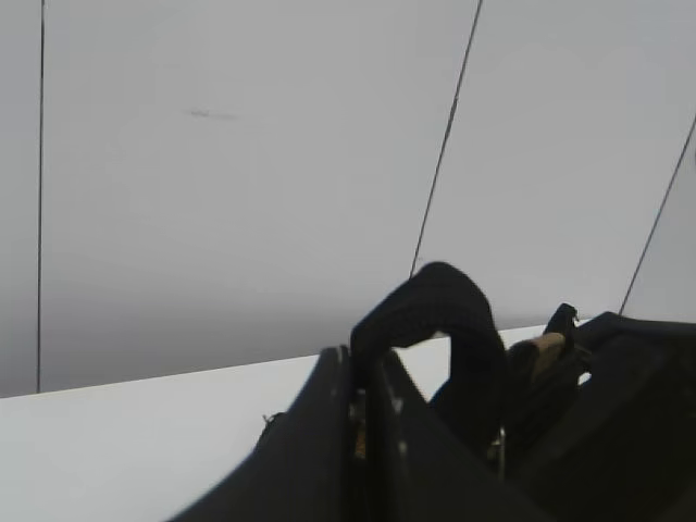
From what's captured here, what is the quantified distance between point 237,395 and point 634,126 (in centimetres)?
57.0

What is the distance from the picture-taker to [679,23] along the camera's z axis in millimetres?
636

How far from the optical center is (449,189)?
605 mm

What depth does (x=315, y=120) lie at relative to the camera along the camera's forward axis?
513mm

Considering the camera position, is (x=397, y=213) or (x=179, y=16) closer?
(x=179, y=16)

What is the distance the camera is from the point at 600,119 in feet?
2.122

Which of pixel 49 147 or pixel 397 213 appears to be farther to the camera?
pixel 397 213

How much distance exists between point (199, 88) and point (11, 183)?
0.549 ft

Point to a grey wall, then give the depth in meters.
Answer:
(216, 163), 0.492 meters

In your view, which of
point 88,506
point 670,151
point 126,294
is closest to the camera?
point 88,506

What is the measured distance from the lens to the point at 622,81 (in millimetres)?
637

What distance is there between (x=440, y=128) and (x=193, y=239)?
0.280 meters

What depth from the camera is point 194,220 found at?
50.4cm

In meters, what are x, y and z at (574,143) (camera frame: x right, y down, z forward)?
(0.269, -0.124, 0.646)

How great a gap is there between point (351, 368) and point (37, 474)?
0.364 meters

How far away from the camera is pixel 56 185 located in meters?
0.444

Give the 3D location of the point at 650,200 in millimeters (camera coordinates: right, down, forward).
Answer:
(412, -62, 740)

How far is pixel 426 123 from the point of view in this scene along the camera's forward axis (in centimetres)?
56.1
